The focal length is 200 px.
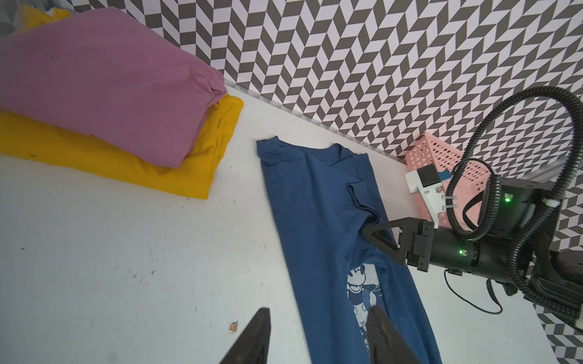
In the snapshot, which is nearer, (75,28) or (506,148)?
(75,28)

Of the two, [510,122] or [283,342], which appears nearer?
[283,342]

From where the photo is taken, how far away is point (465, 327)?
1.350 feet

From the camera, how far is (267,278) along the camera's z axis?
28.1 cm

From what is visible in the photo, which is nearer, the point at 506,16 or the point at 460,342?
the point at 506,16

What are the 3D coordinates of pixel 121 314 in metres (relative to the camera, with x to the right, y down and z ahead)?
(-0.183, 0.115, 0.203)

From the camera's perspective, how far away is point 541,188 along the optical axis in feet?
0.73

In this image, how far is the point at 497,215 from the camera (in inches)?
9.65

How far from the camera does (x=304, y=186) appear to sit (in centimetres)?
37.2

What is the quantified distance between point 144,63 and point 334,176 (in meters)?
0.34

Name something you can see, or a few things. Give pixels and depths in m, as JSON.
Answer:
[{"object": "folded mauve-pink shirt", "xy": [104, 82], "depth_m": 0.229}, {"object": "folded-in sleeve", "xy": [363, 202], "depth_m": 0.422}, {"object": "small crumb", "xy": [233, 326], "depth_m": 0.240}]

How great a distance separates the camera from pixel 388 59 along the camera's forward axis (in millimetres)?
392

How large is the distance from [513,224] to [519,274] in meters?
0.06

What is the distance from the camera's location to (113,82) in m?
0.23

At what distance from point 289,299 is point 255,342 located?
0.23 meters

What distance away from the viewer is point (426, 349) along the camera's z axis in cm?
33.1

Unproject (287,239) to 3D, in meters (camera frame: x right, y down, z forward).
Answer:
(-0.026, 0.070, 0.318)

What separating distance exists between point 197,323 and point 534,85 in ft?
2.37
